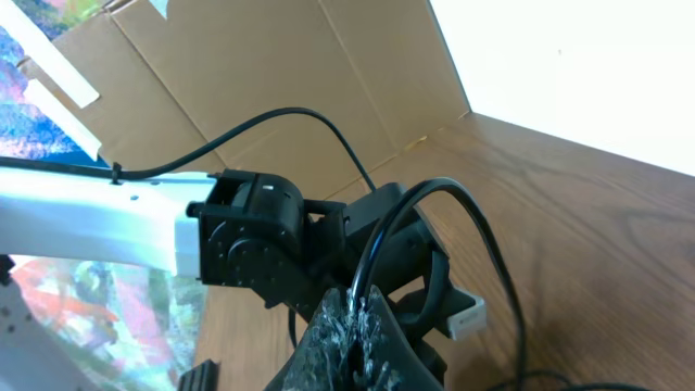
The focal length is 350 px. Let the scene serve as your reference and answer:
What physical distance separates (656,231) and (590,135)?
22.4 centimetres

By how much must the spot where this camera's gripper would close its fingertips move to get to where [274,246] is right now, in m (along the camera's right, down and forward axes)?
(-0.042, -0.003, 0.119)

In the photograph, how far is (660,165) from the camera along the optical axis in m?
0.484

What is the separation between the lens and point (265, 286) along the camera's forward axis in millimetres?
226

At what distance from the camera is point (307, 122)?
85.1 centimetres

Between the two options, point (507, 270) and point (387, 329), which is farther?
point (507, 270)

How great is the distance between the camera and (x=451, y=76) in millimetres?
868

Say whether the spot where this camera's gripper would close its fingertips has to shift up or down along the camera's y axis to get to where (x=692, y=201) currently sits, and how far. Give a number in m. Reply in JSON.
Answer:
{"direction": "up", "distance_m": 0.026}

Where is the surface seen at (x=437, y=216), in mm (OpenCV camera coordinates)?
(169, 42, 641)

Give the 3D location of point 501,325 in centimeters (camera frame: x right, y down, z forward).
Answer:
(18.5, 15.5, 41.3)

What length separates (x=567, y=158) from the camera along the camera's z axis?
0.592 meters

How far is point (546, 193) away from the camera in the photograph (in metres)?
0.548

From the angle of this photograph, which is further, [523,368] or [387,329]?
[523,368]

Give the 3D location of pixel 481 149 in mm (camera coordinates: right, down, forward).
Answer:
(293, -95, 751)

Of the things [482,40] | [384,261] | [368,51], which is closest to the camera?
[384,261]

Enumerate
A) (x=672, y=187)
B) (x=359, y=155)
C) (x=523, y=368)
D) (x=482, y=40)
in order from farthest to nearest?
(x=359, y=155)
(x=482, y=40)
(x=672, y=187)
(x=523, y=368)

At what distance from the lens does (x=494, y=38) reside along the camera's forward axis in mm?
675

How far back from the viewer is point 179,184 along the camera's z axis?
0.755ft

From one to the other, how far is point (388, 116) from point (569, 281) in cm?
57.5

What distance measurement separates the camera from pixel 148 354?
1.021 metres

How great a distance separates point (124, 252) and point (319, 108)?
67.8 centimetres

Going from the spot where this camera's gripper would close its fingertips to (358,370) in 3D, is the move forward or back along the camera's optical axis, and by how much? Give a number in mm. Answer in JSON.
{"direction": "back", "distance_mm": 36}

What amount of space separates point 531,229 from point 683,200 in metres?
0.170

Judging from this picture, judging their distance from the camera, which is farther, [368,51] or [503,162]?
[368,51]

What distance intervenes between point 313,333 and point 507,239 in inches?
20.04

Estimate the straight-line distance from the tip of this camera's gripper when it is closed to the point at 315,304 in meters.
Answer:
0.162

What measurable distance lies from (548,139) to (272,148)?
59.6 centimetres
